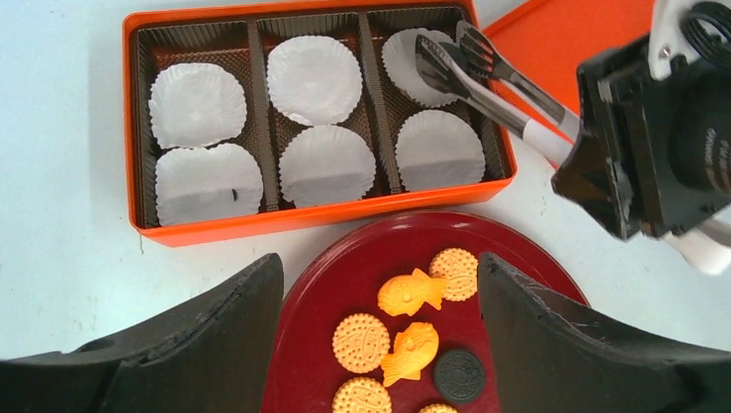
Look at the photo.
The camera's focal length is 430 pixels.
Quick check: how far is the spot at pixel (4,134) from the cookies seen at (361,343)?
374 millimeters

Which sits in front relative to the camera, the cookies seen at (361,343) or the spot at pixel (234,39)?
The cookies seen at (361,343)

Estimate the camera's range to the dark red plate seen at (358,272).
384 millimeters

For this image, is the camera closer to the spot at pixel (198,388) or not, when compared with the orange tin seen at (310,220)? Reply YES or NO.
YES

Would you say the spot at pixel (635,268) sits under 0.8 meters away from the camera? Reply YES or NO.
YES

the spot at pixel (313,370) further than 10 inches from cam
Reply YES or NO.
YES

